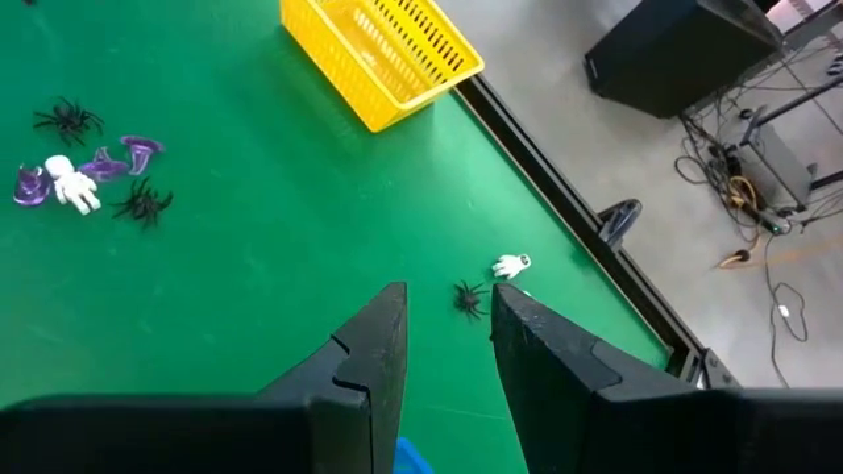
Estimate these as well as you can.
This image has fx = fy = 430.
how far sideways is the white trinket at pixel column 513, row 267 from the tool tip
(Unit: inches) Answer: Close to 2.6 inches right.
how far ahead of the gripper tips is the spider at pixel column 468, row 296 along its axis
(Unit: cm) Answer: Still 20.2 centimeters.
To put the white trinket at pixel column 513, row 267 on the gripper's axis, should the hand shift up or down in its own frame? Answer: It's down in the gripper's frame.
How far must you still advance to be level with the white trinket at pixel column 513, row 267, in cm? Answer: The white trinket at pixel column 513, row 267: 22.8 centimeters.
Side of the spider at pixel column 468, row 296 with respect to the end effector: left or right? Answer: For the spider at pixel column 468, row 296, it's right.
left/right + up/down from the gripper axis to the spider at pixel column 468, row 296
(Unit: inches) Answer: Move the gripper 1.1 inches right and 4.3 inches down.
